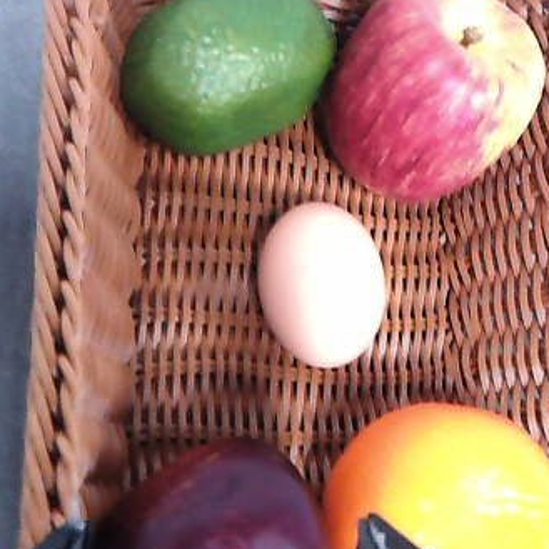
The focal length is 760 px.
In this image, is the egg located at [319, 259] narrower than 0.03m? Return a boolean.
false
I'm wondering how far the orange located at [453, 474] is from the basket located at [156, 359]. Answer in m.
0.109m
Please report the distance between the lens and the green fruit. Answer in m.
0.245m
